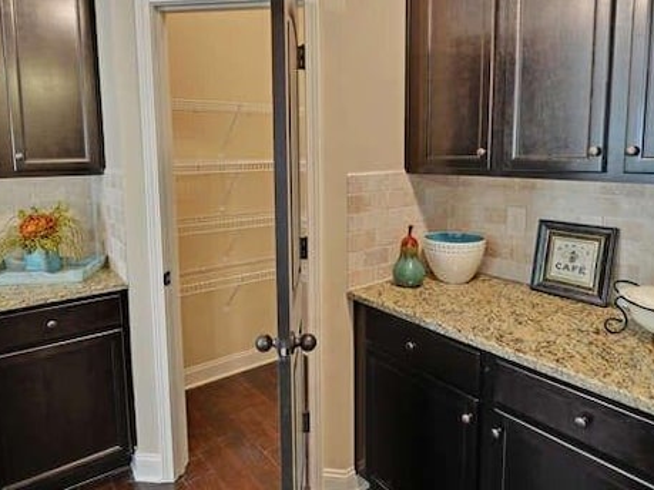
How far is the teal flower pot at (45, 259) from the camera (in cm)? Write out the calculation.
Endpoints: (22, 259), (62, 261)
True span ≈ 18.1 cm
Span in the image = √((62 − 22)² + (261 − 259)²) = 40 px
Focal length ≈ 480 px
Depth = focal length × true span / span in the image = 480 × 18.1 / 40 = 217.2 cm
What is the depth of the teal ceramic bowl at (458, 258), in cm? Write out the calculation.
Endpoints: (422, 246), (486, 246)
True span ≈ 26.9 cm
Span in the image = 486 − 422 = 64 px
Depth = focal length × true span / span in the image = 480 × 26.9 / 64 = 201.8 cm
